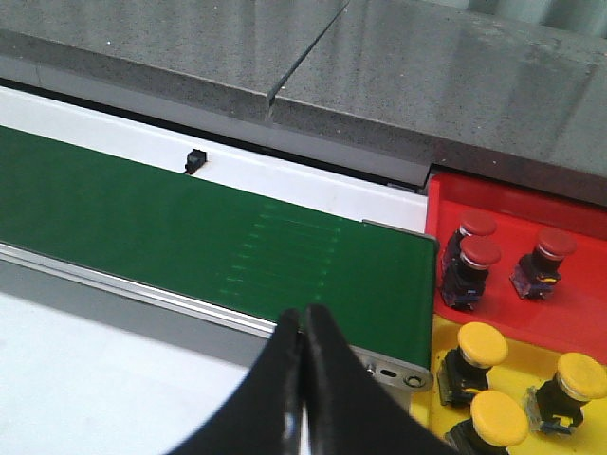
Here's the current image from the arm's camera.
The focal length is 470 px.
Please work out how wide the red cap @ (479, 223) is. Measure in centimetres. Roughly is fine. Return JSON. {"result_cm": 4}
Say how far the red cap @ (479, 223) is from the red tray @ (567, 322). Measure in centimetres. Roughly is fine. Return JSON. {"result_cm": 14}
